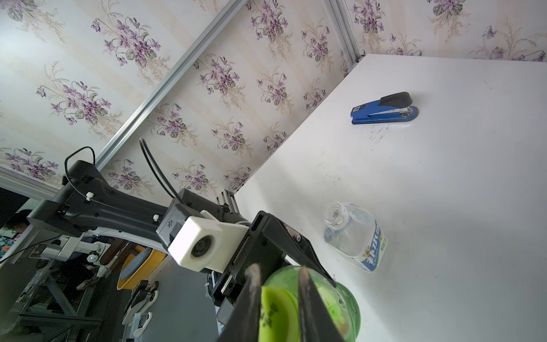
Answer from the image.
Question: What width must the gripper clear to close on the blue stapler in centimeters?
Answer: 5.8

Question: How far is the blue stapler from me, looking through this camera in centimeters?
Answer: 46.6

